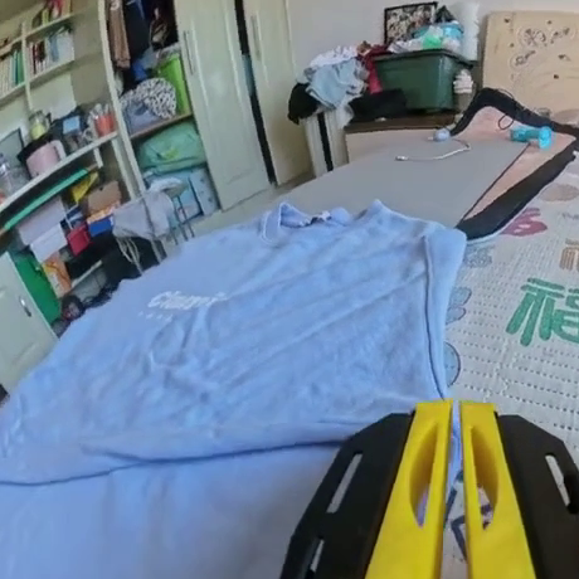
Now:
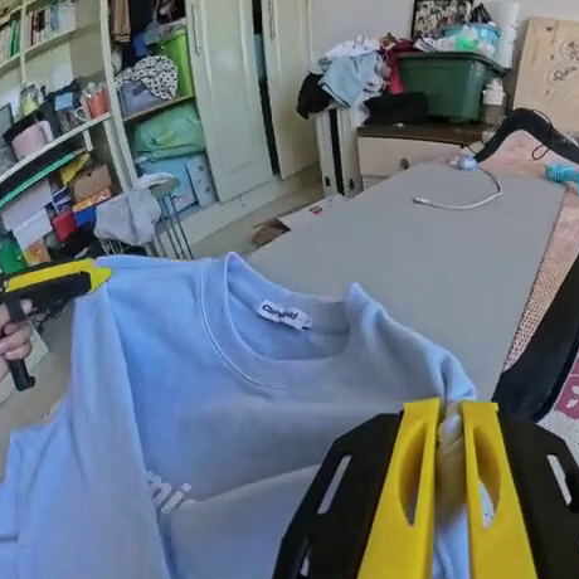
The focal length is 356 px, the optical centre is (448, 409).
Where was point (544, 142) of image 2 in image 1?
[508, 114]
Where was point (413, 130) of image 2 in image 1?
[394, 122]
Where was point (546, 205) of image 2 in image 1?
[508, 154]
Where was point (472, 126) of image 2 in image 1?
[446, 113]
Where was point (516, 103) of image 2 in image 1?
[483, 87]
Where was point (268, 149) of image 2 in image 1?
[263, 158]
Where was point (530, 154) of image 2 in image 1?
[496, 124]
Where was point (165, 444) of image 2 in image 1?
[204, 281]
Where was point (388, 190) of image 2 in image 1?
[374, 157]
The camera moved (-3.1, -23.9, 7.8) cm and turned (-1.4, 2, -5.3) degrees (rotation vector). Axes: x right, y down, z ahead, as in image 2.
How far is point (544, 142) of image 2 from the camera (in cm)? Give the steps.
Match in image 1: (508, 114)
Lens distortion: too large to triangulate
Depth ≈ 105.6 cm
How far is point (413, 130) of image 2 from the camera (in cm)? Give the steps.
Match in image 1: (394, 122)
Lens distortion: too large to triangulate
Depth ≈ 130.9 cm
